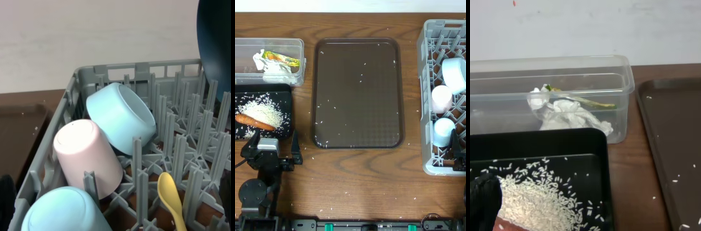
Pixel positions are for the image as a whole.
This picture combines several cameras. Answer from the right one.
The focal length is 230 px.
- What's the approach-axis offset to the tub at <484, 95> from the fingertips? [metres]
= 0.200
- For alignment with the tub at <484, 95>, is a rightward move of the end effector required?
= No
